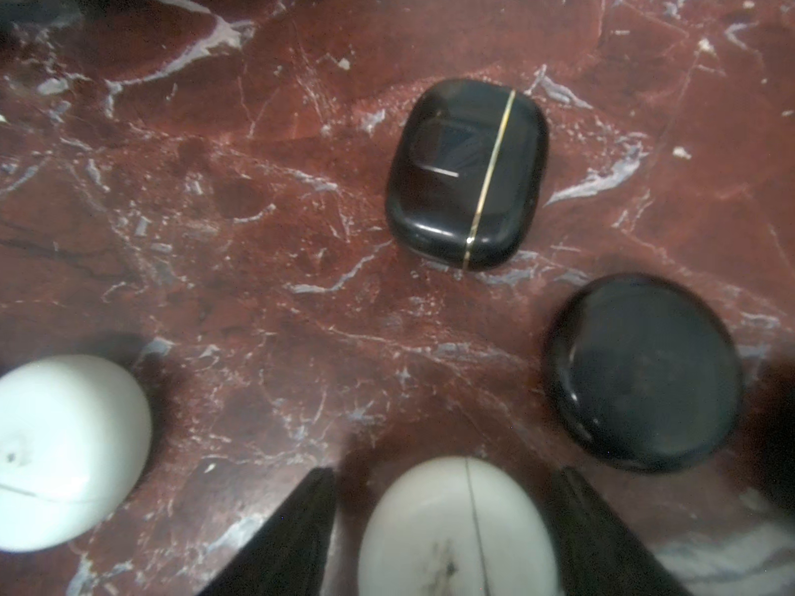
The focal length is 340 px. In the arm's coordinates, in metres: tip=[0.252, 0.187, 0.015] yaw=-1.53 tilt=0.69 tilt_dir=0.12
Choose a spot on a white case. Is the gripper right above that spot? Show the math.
White case: at (459, 532)
Where the gripper would land: (441, 484)
Error right in the image ≈ 0.005 m
Error up in the image ≈ -0.005 m
Image right, in the arm's axes = (cos(yaw), sin(yaw)) = (cos(-1.53), sin(-1.53)) = (0.041, -0.999)
Image up, in the arm's axes = (-sin(yaw), cos(yaw)) = (0.999, 0.041)
Move = error right · image right + error up · image up = 0.005 · (0.041, -0.999) + (-0.005) · (0.999, 0.041) = (-0.005, -0.005) m
New position = tip + move = (0.252, 0.187) + (-0.005, -0.005) = (0.247, 0.182) m
Distance to move = √((-0.005)² + (-0.005)²) = 0.007 m
Lined up (within 0.02 m)? 0.007 < 0.02, so yes
